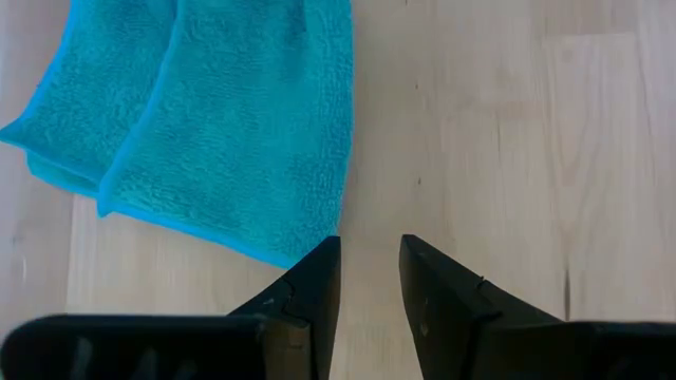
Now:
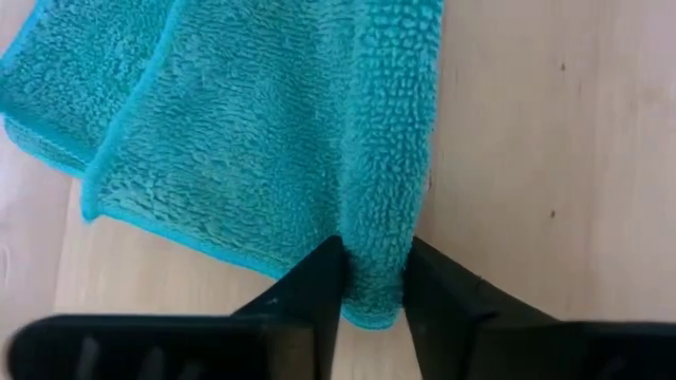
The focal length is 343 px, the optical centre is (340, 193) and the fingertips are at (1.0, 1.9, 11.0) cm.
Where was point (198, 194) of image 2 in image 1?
[184, 191]
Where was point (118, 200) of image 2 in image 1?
[126, 198]
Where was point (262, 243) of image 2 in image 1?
[229, 222]
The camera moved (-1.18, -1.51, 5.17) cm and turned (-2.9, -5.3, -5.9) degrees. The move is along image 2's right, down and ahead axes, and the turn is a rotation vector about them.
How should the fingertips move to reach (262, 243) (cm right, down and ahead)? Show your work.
In image 1: (229, 222)
Lens distortion: small
With the camera's turn undone = (229, 222) rotated by (2.9, 5.3, 5.9) degrees = (262, 194)
Shift in y = 194 - 243 = -49 px
Pixels from centre = 194 - 193 = 1 px
Depth = (focal length * move down - pixels from centre * move ahead) / shift = (343 * (-1.51) - 1 * 5.17) / (-49) = (-517.93 - 5.17) / (-49) = -523.1 / (-49) = 10.7 cm
Right of the camera = (x - centre x) * depth / focal length = (262 - 340) * 10.7 / 343 = -2.4 cm
Down from the camera = (y - centre y) * depth / focal length = (243 - 193) * 10.7 / 343 = 1.6 cm
From the fingertips = (right, down, depth) - fingertips = (-2.4, 1.6, 10.7) - (1.0, 1.9, 11.0) = (-3.4, -0.3, -0.3) cm
Would the fingertips close on that exact spot? maybe
